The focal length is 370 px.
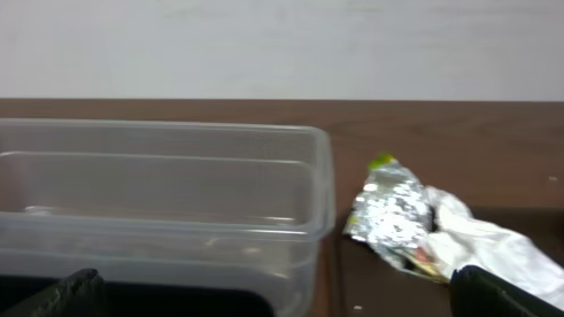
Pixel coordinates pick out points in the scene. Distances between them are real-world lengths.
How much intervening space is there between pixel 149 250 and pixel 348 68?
0.449 metres

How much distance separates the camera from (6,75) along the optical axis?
62.5cm

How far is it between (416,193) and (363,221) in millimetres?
53

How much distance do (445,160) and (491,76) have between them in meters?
0.222

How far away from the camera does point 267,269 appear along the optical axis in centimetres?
24.1

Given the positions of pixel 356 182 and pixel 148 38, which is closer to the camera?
pixel 356 182

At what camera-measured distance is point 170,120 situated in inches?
22.33

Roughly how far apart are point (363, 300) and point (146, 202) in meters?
0.227

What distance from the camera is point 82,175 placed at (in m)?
0.364

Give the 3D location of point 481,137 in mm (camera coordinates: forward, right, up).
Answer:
(514, 274, 29)

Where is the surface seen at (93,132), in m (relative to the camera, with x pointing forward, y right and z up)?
(0.341, -0.174, 0.024)

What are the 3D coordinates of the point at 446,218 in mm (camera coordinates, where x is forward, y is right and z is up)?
(328, 144, -53)

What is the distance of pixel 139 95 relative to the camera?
24.91 inches

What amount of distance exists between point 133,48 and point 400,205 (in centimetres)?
48.3

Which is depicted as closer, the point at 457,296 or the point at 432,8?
the point at 457,296

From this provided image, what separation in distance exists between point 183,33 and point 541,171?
0.523 metres

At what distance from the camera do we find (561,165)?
45.0 cm

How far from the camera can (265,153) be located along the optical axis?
0.332m

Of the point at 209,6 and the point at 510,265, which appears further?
the point at 209,6

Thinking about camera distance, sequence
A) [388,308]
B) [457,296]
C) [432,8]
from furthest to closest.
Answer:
[432,8] > [388,308] > [457,296]

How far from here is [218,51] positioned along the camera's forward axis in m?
0.587

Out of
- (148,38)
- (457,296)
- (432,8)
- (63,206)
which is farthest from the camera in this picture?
(148,38)

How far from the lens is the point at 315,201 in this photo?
0.245m
